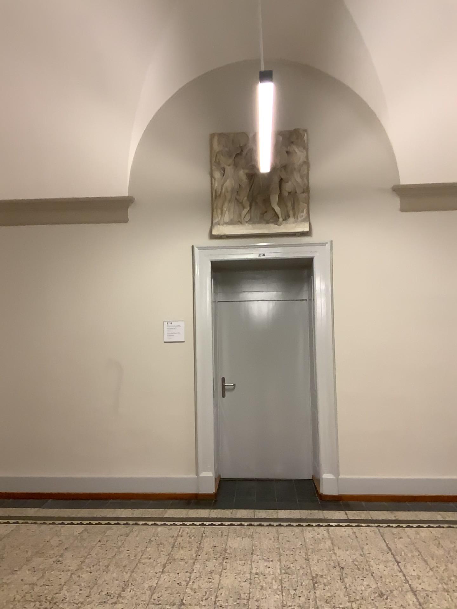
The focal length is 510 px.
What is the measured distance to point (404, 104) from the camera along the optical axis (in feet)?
15.7

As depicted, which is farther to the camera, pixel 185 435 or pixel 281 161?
pixel 185 435

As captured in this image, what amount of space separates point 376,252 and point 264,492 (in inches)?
103

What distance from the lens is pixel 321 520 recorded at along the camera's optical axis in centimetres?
418

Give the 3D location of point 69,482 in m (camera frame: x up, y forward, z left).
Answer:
(-1.82, 4.96, 1.56)

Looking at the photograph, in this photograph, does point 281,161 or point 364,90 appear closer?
point 281,161

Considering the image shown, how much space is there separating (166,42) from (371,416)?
4.02 meters

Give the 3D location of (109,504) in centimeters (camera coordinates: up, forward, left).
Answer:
(-193, 473, 111)

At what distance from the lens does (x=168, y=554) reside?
3.62 metres

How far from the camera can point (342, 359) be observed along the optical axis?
492cm

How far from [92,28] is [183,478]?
4247 mm

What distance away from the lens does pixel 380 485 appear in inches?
188

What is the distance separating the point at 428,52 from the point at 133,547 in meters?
4.81

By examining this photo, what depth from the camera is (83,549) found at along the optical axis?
3.73 meters

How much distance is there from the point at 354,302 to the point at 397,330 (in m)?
0.49

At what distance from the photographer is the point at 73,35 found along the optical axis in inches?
179

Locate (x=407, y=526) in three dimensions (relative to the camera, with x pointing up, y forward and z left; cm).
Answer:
(-184, 408, -145)

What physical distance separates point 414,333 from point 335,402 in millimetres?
1012

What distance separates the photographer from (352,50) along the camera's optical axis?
4762 mm

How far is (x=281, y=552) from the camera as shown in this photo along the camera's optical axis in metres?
3.62
